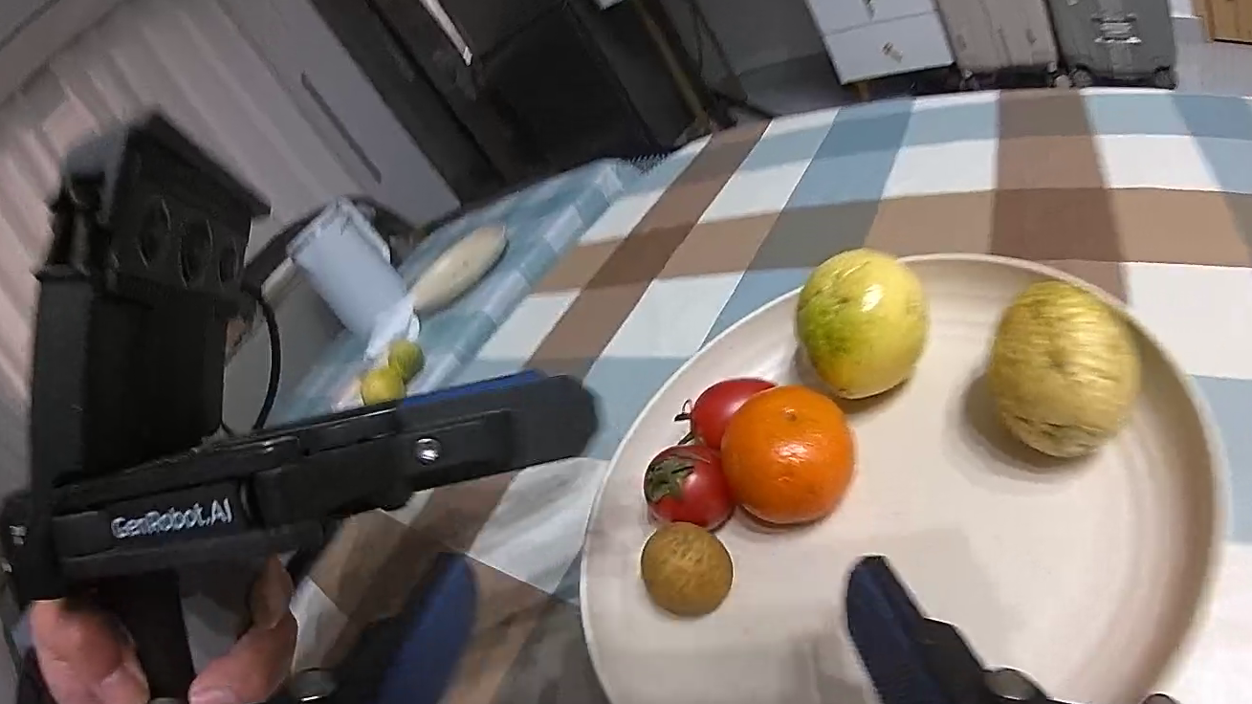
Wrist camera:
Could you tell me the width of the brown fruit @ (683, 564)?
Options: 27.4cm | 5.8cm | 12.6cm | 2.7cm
2.7cm
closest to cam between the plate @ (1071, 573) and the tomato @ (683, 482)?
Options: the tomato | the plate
the plate
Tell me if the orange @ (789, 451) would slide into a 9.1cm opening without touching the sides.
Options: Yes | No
Yes
